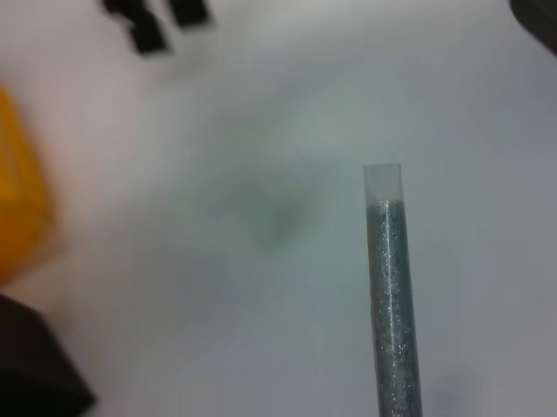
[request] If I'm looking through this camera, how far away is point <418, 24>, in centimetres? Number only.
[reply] 34.4
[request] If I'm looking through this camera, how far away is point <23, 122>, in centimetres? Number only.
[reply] 39.4
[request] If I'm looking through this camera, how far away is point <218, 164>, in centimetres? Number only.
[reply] 33.5
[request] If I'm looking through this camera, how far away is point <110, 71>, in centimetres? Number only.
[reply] 39.5
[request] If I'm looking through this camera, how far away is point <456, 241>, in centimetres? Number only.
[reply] 27.6
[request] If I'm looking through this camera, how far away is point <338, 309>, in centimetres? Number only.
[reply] 27.6
